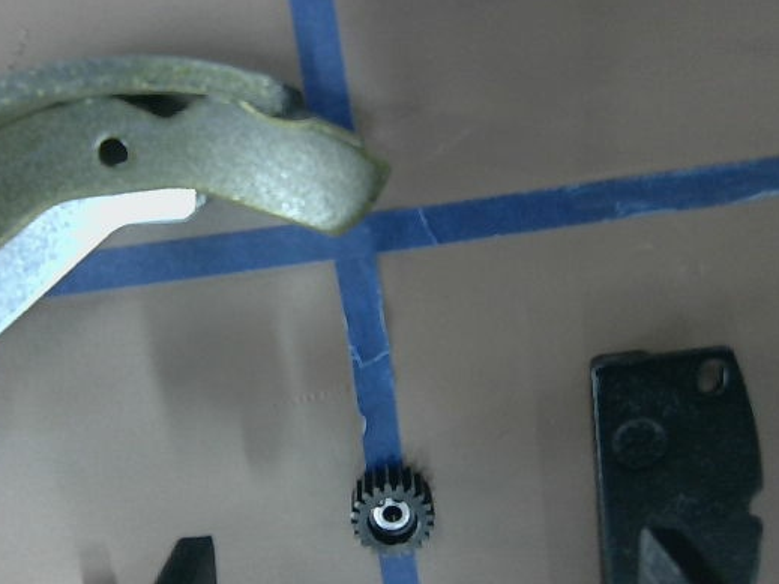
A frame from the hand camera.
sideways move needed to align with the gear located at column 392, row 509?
Should be 0.6 cm to the left.
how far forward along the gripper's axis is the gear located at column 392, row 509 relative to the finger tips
Around 2.1 cm forward.
